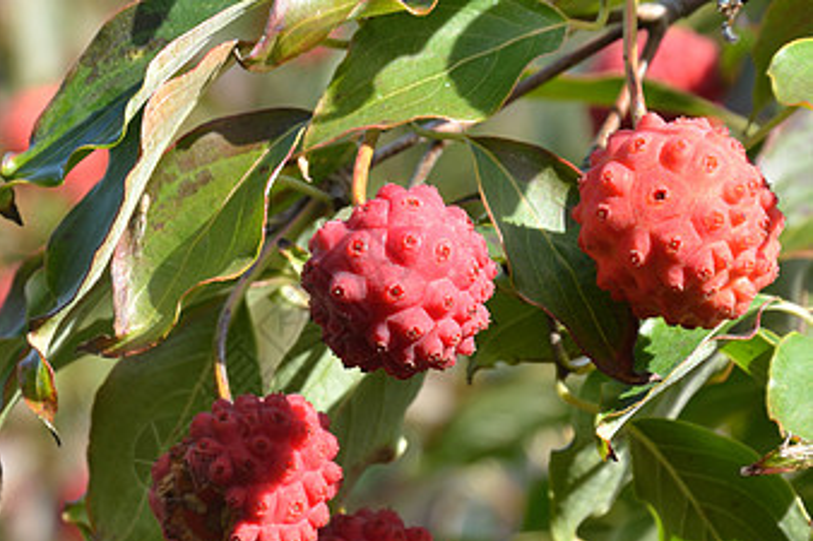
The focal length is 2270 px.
[request] depth from camera for the thin stalk located at (x=364, y=167)
Don't use digits.
[reply] Twenty-seven centimetres
